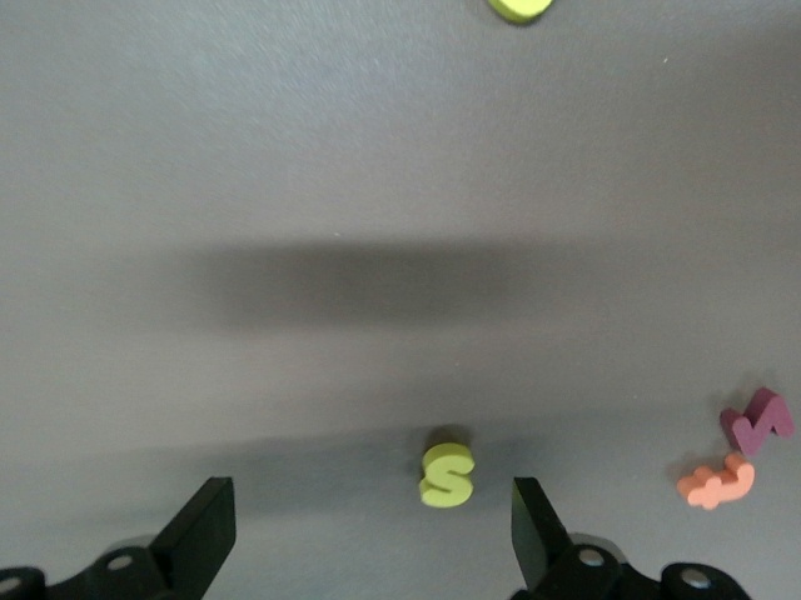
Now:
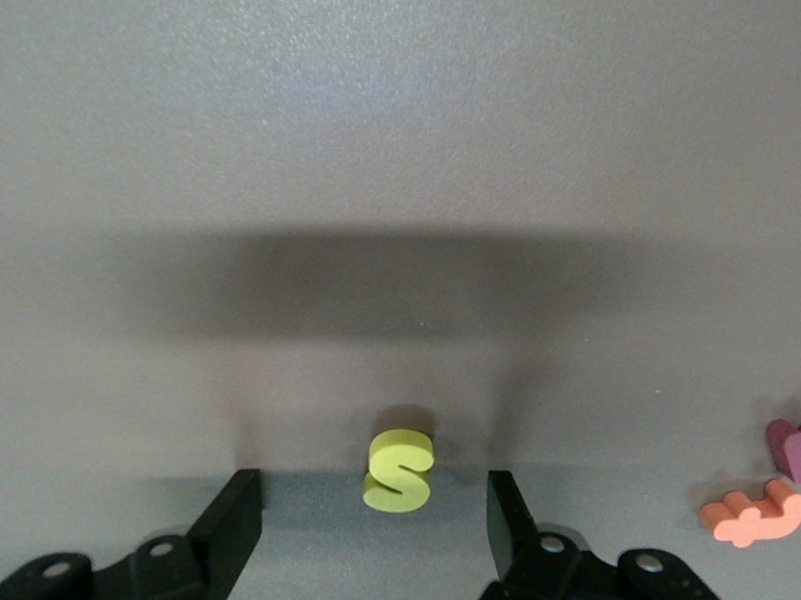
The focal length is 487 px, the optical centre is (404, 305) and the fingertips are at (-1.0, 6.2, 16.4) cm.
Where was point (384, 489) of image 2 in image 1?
[437, 489]
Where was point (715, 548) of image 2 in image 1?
[691, 512]
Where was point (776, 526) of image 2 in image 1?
[734, 490]
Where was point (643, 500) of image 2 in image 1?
[632, 479]
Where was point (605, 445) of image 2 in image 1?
[599, 440]
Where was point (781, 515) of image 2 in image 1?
[737, 481]
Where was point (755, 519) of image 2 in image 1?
[717, 486]
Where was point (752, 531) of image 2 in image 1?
[717, 495]
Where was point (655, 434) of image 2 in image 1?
[636, 428]
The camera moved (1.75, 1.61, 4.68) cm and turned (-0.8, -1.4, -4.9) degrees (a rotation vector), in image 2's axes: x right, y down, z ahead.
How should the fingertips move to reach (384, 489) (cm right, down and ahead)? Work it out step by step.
Same point in image 1: (437, 489)
Lens distortion: small
Without the rotation = (437, 489) rotated by (0.8, 1.4, 4.9) degrees = (433, 484)
Parallax in x = 433 − 384 = 49 px
Pixels from centre = 433 − 404 = 29 px
Depth = (focal length × move right − pixels from centre × move ahead) / parallax = (487 × 1.75 − 29 × 4.68) / 49 = (852.25 − 135.72) / 49 = 716.53 / 49 = 14.6 cm
Right of the camera = (x − centre x) × depth / focal length = (384 − 404) × 14.6 / 487 = -0.6 cm
Down from the camera = (y − centre y) × depth / focal length = (489 − 305) × 14.6 / 487 = 5.5 cm
Offset = (right, down, depth) − fingertips = (-0.6, 5.5, 14.6) − (-1.0, 6.2, 16.4) = (0.4, -0.7, -1.8) cm
Between the fingers? yes
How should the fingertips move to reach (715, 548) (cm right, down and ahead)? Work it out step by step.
Same point in image 1: (691, 512)
Lens distortion: small
Without the rotation = (691, 512) rotated by (0.8, 1.4, 4.9) degrees = (687, 531)
Parallax in x = 687 − 715 = -28 px
Pixels from centre = 687 − 404 = 283 px
Depth = (focal length × move right − pixels from centre × move ahead) / parallax = (487 × 1.75 − 283 × 4.68) / (-28) = (852.25 − 1324.44) / (-28) = -472.19 / (-28) = 16.9 cm
Right of the camera ≈ 10.9 cm
Down from the camera ≈ 8.5 cm
Offset = (right, down, depth) − fingertips = (10.9, 8.5, 16.9) − (-1.0, 6.2, 16.4) = (11.9, 2.3, 0.5) cm
Between the fingers? no
